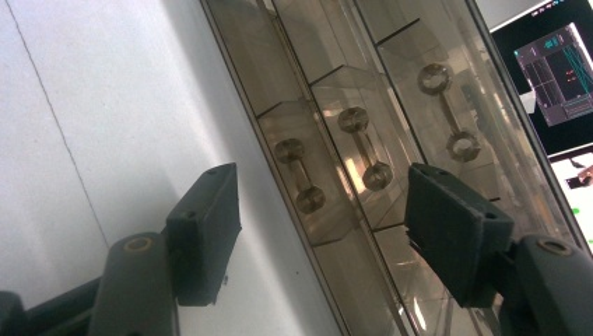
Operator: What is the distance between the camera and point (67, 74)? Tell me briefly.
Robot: Estimated at 9.5 cm.
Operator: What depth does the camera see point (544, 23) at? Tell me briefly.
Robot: Roughly 131.0 cm from the viewpoint.
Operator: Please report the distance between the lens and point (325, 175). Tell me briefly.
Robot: 14.1 cm or so.
